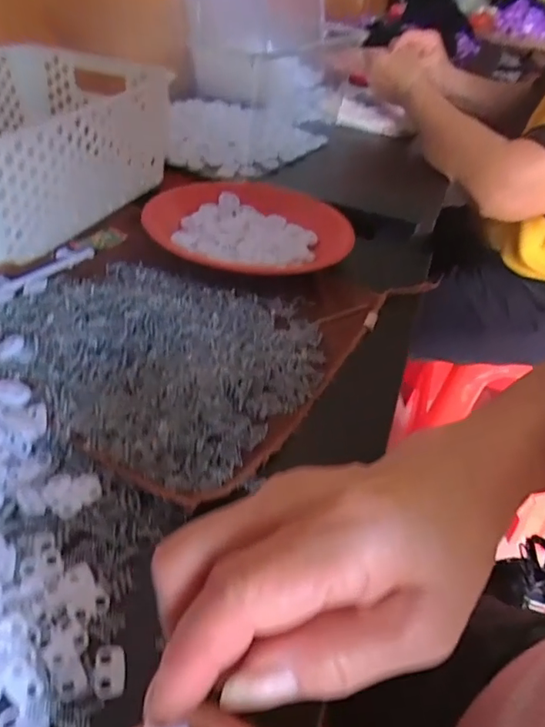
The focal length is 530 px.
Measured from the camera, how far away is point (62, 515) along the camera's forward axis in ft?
0.882

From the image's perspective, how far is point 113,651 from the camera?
224 millimetres

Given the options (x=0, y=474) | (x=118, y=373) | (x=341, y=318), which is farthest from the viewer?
(x=341, y=318)

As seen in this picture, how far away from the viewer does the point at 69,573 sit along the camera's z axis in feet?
0.817

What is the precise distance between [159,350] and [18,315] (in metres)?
0.119

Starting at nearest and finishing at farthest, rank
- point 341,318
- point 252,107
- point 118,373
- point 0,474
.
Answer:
point 0,474 < point 118,373 < point 341,318 < point 252,107

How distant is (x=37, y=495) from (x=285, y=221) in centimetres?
38.2

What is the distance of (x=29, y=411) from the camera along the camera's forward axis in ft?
1.042

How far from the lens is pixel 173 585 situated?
155 mm

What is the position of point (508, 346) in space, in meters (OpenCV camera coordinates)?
(0.392, -0.027, 0.887)

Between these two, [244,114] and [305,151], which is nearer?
[305,151]

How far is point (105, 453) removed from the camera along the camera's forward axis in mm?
300

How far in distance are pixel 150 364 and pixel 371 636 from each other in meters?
0.248

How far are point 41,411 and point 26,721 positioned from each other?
0.166 m

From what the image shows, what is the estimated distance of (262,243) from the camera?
0.497 meters

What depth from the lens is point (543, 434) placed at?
0.807 ft

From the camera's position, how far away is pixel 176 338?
1.231 feet

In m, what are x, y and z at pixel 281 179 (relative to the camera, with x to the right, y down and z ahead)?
(0.012, -0.250, 0.735)

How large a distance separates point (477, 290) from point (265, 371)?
2.012 ft

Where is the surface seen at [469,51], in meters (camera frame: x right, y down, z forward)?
(0.690, -1.090, 1.912)

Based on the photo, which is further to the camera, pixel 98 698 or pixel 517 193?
pixel 517 193

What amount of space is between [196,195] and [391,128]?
512 millimetres

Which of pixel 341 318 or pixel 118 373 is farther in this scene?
pixel 341 318
